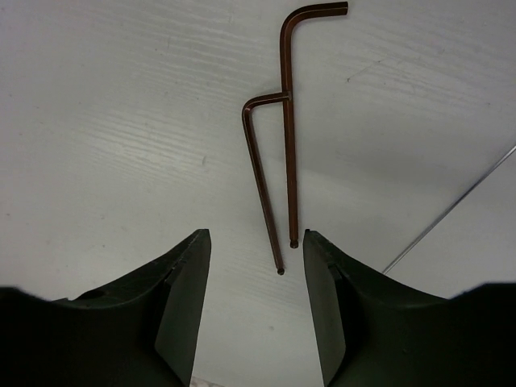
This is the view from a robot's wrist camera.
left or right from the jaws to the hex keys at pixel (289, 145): right
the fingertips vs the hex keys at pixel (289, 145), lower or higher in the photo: lower
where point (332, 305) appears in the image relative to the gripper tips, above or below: below
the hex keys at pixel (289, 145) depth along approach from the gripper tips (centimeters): 6.0
